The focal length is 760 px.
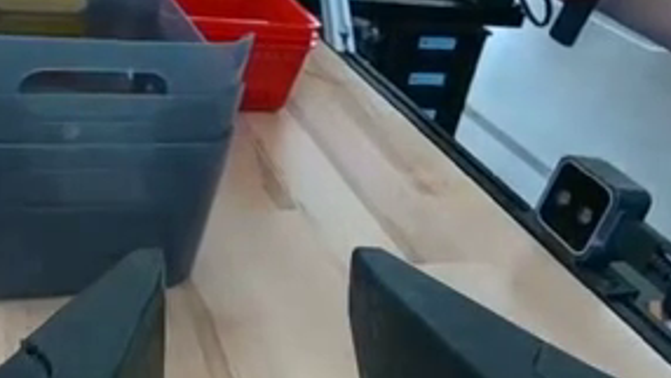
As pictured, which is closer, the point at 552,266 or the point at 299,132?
the point at 552,266

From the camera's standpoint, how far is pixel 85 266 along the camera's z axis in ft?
1.101

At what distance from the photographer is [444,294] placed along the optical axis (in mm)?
93

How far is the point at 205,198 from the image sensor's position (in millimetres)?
346

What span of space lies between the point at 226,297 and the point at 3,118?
0.478 feet

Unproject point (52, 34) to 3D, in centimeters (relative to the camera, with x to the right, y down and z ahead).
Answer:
(-17.2, -9.5, 44.1)

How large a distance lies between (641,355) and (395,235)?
5.42 inches

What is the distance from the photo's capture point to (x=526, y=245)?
1.596 feet

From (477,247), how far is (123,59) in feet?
0.859

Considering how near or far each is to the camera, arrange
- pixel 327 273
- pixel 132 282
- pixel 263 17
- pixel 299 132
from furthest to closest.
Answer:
pixel 263 17 > pixel 299 132 > pixel 327 273 > pixel 132 282

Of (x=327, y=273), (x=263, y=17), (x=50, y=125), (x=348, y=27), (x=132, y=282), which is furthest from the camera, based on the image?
(x=348, y=27)

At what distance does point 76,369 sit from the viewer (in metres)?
0.066

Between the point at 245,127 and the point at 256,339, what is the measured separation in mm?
226

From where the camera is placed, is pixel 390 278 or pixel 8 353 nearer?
pixel 390 278

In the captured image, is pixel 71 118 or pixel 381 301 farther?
pixel 71 118

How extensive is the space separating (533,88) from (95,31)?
328.4 centimetres

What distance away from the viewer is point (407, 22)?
2.832 ft

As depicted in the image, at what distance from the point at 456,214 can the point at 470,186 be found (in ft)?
0.148

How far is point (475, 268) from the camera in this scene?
45.2cm

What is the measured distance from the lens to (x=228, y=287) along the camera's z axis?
381 millimetres

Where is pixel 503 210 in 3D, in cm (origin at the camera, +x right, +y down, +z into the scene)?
(10.5, 1.3, 52.0)

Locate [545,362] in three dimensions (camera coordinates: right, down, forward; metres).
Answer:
(0.019, 0.016, 0.077)

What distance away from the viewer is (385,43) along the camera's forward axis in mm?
864
